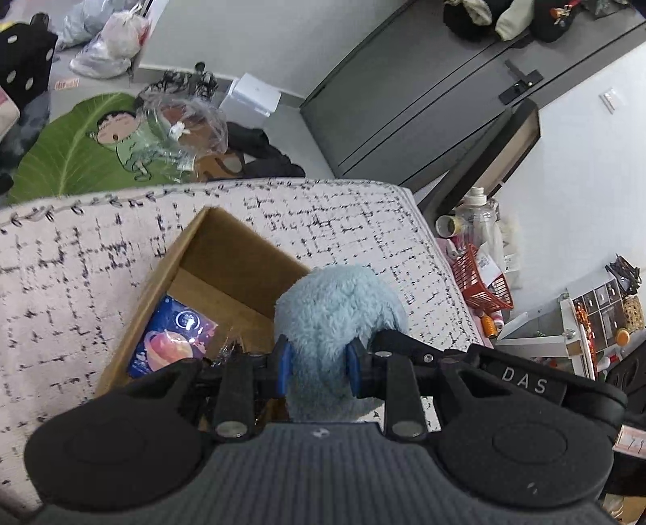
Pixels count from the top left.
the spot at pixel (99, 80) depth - 72.8 centimetres
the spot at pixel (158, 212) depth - 26.7 centimetres
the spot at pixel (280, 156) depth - 111.2 centimetres
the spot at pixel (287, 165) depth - 110.0 centimetres
